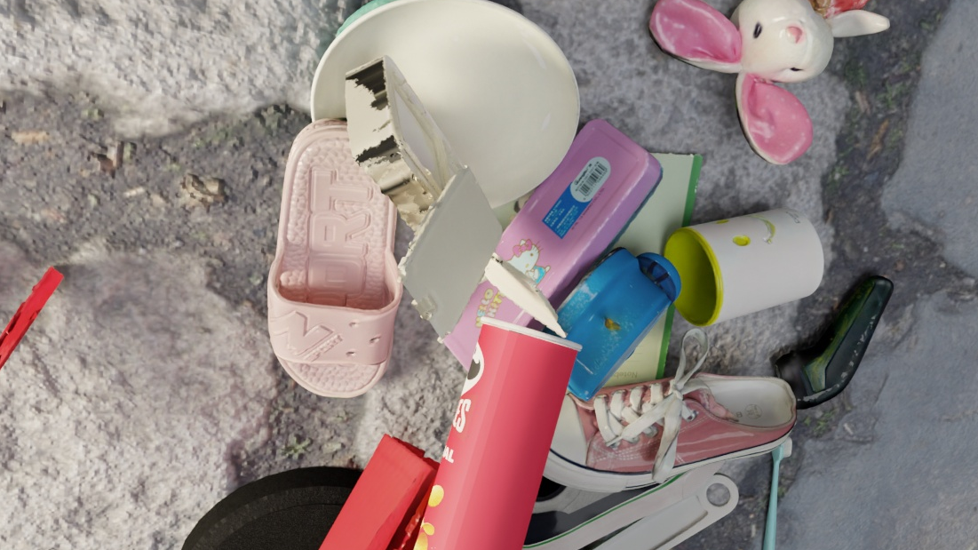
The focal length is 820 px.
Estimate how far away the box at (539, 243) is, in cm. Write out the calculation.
Edge pixels: (633, 141), (460, 362)
Physical size across the line of sight ≈ 21.8 cm
Size in the image = √((633 − 460)² + (362 − 141)²) = 281 px
Depth = focal length × physical size ÷ size in the image = 820 × 21.8 ÷ 281 = 63.6 cm
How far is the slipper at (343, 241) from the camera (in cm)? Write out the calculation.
Edge pixels: (334, 119), (334, 397)
Physical size across the line of sight ≈ 20.0 cm
Size in the image = 397 − 119 = 278 px
Depth = focal length × physical size ÷ size in the image = 820 × 20.0 ÷ 278 = 59.0 cm
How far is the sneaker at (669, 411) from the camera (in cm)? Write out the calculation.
Edge pixels: (544, 468), (794, 396)
Physical size across the line of sight ≈ 21.7 cm
Size in the image = √((794 − 544)² + (468 − 396)²) = 260 px
Depth = focal length × physical size ÷ size in the image = 820 × 21.7 ÷ 260 = 68.4 cm
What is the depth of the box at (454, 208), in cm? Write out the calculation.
Edge pixels: (386, 56), (547, 328)
Physical size across the line of sight ≈ 19.2 cm
Size in the image = √((547 − 386)² + (328 − 56)²) = 316 px
Depth = focal length × physical size ÷ size in the image = 820 × 19.2 ÷ 316 = 49.8 cm
